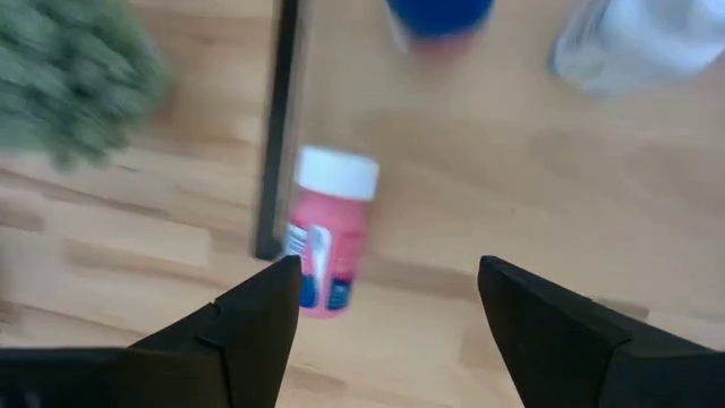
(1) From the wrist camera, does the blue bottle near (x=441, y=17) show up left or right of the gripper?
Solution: Right
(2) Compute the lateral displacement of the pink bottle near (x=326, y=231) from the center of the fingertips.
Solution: Left: 2.5 centimeters
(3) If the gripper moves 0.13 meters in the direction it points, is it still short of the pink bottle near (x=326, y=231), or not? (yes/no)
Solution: No
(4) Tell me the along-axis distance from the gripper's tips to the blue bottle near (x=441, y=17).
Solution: Approx. 3.6 centimeters
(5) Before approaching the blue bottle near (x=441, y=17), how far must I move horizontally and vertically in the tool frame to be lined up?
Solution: Right: 1.6 centimeters, up: 7.1 centimeters
